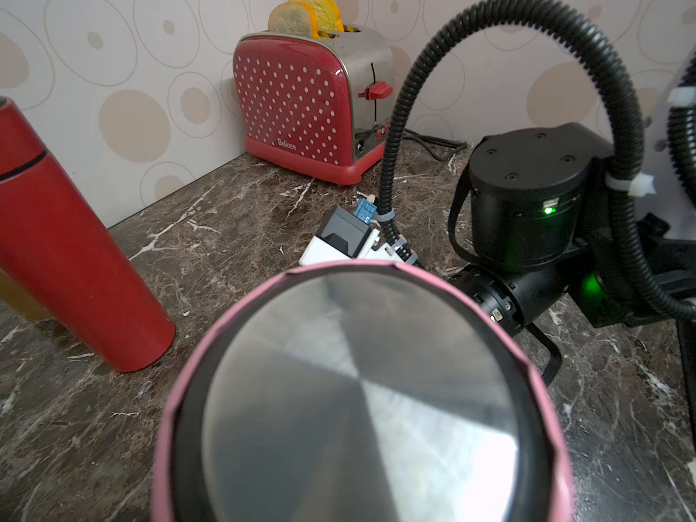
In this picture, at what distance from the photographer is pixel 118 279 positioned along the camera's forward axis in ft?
0.810

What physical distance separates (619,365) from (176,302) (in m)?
0.477

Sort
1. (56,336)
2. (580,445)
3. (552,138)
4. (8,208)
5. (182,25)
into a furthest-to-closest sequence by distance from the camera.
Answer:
(182,25) > (56,336) > (580,445) > (8,208) > (552,138)

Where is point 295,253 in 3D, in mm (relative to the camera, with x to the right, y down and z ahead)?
(-73, -10, 406)

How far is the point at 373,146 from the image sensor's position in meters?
0.515

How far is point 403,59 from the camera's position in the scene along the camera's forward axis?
626 mm

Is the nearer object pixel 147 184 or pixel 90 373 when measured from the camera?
pixel 90 373

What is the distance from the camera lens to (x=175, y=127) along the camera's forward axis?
0.538m

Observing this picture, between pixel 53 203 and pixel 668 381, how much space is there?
20.32 inches

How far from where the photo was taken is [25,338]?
328 mm

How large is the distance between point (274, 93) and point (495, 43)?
0.405m

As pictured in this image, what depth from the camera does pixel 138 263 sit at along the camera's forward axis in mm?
404

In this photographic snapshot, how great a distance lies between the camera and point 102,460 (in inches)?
9.58

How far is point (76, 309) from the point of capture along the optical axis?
9.09 inches

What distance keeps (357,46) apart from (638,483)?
1.779 feet

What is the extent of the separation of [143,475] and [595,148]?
1.197 ft

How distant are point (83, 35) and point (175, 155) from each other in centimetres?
18.6

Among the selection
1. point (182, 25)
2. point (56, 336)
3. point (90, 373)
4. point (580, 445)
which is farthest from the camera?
point (182, 25)

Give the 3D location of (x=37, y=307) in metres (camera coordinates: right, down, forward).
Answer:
(-0.342, 0.048, 0.327)

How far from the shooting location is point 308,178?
1.785ft

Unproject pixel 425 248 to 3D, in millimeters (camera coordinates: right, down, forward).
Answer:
(106, -16, 401)

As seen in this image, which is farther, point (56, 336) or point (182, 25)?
point (182, 25)

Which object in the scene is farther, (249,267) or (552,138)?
(249,267)
